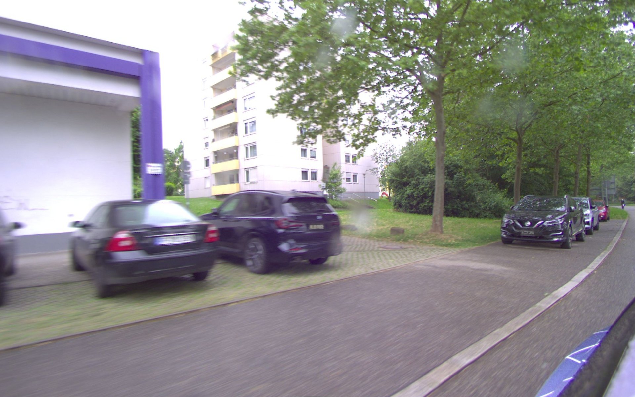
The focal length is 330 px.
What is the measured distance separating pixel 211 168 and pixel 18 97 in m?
31.1

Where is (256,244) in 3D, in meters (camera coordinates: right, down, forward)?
(-1.15, 0.96, 6.61)

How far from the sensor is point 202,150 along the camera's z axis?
149 ft

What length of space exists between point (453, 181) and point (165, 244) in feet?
73.8

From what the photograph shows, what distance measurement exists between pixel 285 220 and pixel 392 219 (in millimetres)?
13645

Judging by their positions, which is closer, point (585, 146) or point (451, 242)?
point (451, 242)

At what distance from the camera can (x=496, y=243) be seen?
10.6 m

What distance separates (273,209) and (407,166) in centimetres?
2102

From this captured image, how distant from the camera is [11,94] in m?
9.67

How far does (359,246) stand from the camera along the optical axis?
34.3 ft

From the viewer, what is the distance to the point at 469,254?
8446 millimetres

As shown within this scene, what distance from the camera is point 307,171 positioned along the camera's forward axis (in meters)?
40.3

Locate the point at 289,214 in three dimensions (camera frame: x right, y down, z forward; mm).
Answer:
(-452, 361, 6197)

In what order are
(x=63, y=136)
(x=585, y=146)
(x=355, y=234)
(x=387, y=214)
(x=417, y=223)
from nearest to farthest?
(x=63, y=136)
(x=355, y=234)
(x=417, y=223)
(x=387, y=214)
(x=585, y=146)

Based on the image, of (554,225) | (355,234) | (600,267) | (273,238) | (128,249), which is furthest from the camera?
(355,234)

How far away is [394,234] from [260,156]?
24.8 m

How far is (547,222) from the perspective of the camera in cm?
963

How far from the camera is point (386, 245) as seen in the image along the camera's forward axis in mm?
10483

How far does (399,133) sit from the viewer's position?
15154 millimetres

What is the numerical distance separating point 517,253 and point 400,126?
24.9 ft

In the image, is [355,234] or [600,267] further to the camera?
[355,234]

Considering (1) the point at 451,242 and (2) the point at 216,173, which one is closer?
(1) the point at 451,242

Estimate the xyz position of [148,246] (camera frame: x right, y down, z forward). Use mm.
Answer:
(-2358, 710, 4688)
